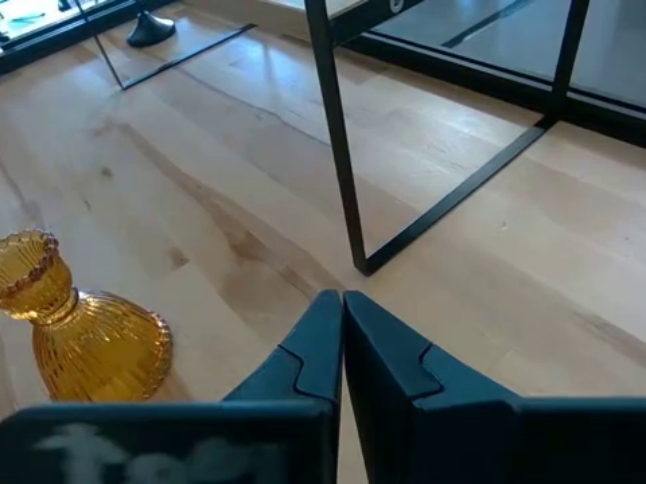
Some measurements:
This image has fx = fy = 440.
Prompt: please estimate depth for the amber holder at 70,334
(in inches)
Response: Its depth is about 8.1 in.

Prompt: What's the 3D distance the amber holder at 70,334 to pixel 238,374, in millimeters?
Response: Straight line: 85 mm.

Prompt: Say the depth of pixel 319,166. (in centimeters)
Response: It's about 34.1 cm away.

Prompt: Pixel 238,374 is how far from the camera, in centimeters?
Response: Pixel 238,374 sits about 23.0 cm away.

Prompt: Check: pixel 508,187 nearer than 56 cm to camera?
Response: yes

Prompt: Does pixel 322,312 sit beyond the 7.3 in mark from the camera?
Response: no

